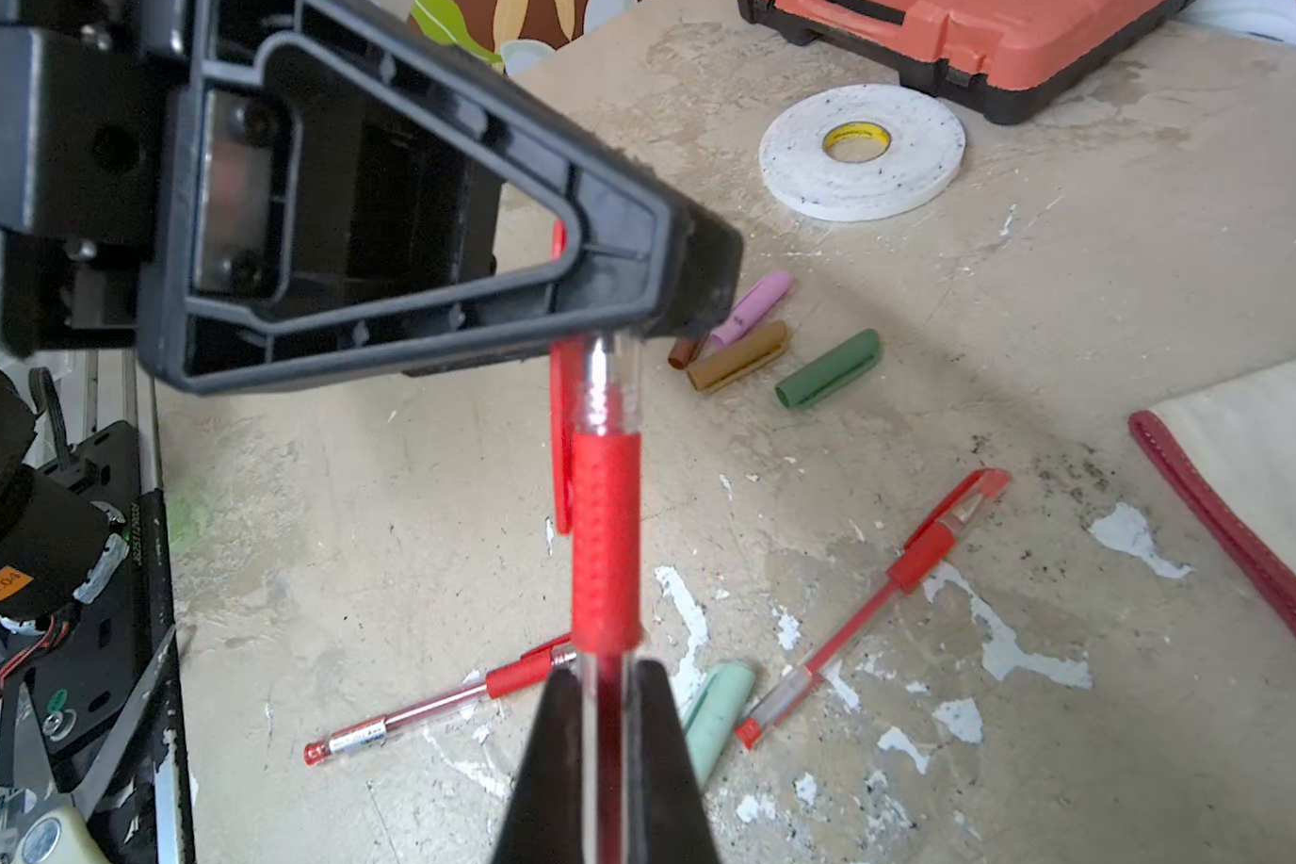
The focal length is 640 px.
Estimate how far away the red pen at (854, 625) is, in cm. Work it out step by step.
Actual span ≈ 14.6 cm
Edge pixels: (745, 746), (997, 470)
Apparent span = √((997 - 745)² + (746 - 470)²) = 374 px
Distance = focal length × actual span / apparent span = 640 × 14.6 / 374 = 25.0 cm
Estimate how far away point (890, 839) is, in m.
0.210
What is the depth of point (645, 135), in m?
0.491
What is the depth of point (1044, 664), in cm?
22.8
